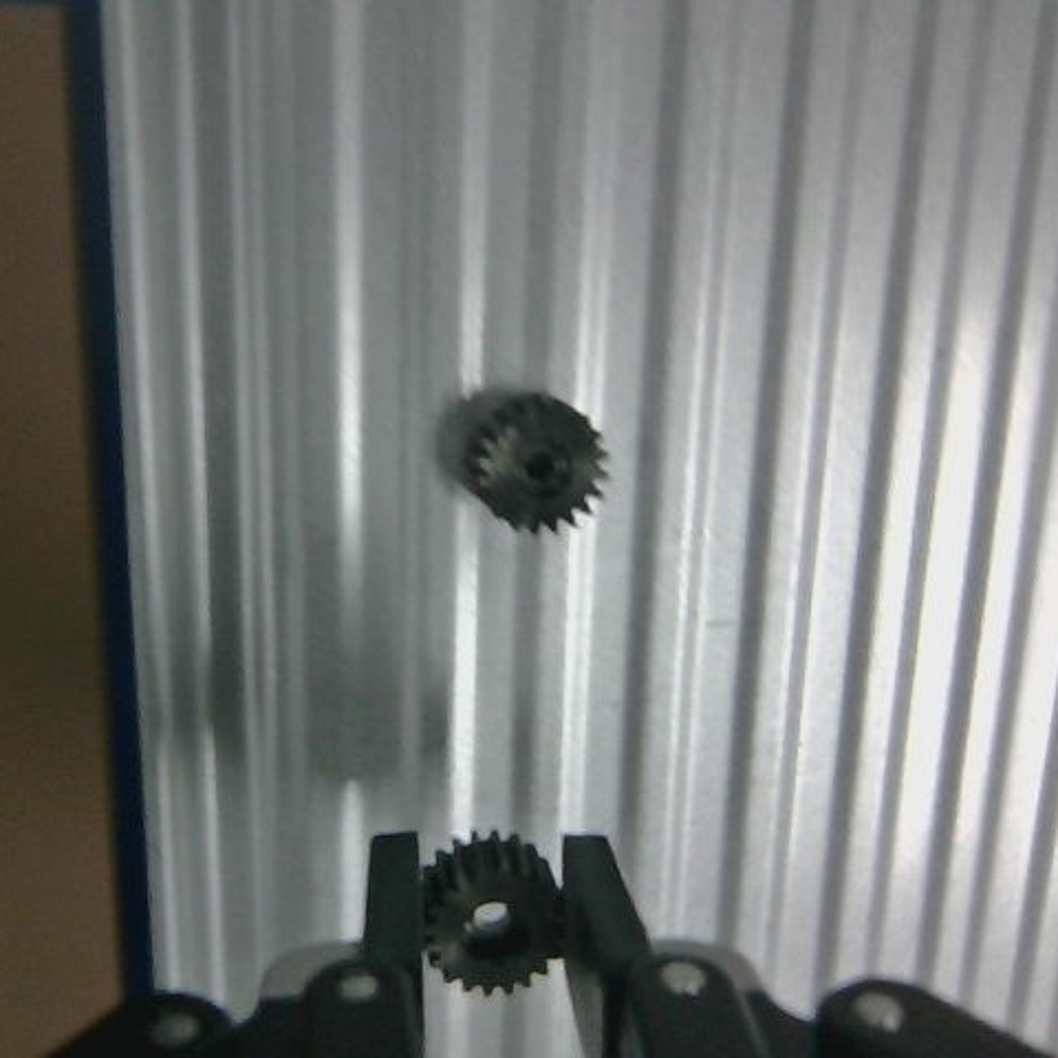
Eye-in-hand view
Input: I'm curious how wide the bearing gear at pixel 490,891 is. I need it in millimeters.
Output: 18mm
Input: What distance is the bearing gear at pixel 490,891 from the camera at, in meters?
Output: 0.141m
